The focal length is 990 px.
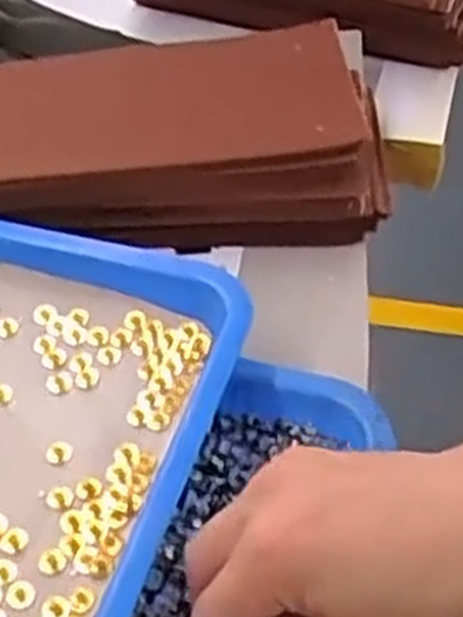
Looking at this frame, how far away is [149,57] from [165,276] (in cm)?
17.0

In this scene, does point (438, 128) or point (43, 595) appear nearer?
point (43, 595)

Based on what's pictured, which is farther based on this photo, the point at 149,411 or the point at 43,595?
the point at 149,411

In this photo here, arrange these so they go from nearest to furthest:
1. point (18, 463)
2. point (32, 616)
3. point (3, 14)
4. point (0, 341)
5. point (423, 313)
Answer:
point (32, 616) < point (18, 463) < point (0, 341) < point (3, 14) < point (423, 313)

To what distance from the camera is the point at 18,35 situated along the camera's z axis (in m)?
0.65

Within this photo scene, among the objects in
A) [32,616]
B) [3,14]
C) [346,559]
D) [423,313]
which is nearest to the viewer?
[346,559]

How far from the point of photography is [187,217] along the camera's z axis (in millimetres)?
550

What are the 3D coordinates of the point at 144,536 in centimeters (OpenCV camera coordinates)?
(-3.5, 9.2, 41.2)

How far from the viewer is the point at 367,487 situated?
13.84 inches

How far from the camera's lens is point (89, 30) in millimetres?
659

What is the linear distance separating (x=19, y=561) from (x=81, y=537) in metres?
0.03

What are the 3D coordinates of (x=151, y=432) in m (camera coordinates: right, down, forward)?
(-0.035, 0.055, 0.449)

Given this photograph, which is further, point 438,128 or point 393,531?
point 438,128

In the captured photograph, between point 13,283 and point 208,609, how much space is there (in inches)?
8.53

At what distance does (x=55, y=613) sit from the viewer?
1.293 feet

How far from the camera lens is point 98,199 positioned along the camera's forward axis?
1.765ft

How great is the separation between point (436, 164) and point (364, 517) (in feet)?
1.08

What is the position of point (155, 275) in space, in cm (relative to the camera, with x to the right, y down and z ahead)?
(-3.7, -1.6, 48.9)

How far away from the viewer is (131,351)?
1.579 ft

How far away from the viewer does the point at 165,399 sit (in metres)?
0.46

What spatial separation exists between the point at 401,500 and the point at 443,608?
0.04 meters

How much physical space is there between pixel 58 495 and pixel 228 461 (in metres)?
0.08

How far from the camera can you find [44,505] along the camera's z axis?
426 millimetres
